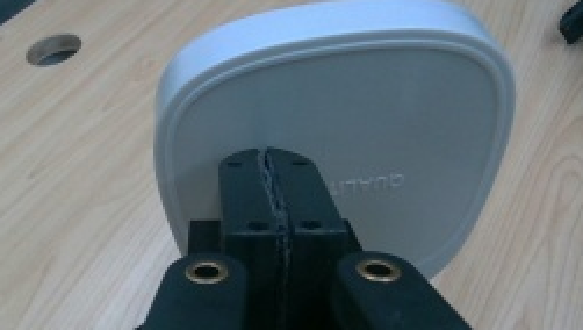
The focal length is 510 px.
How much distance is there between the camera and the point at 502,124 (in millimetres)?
141

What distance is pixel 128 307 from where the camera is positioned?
25.7 cm

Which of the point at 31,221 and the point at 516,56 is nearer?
the point at 31,221

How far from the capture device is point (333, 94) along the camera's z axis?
0.118 metres

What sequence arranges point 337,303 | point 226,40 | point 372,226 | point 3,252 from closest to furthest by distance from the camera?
point 337,303 → point 226,40 → point 372,226 → point 3,252

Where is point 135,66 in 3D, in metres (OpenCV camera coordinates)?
(-0.131, -0.083, 0.415)

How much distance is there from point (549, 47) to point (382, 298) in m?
0.386

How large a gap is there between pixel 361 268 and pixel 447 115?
0.065 metres

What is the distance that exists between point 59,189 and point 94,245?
0.060 meters

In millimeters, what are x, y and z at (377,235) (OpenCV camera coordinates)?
(27, 23, 164)

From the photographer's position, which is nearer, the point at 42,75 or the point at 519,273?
the point at 519,273

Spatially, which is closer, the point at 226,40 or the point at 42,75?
the point at 226,40

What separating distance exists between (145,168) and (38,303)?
0.110 metres

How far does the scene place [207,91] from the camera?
110mm

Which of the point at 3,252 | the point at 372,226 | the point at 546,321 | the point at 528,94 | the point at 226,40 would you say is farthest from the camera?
the point at 528,94

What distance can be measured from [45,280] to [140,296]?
0.060m

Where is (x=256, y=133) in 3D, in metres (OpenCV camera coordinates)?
(-0.009, -0.007, 0.123)

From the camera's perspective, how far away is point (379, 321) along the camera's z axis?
6.7cm

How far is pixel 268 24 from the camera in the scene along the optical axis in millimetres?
114

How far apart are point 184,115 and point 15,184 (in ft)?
0.881

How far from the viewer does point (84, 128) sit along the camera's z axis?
0.363m

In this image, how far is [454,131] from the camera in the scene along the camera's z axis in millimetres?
137

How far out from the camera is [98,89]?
0.396 meters
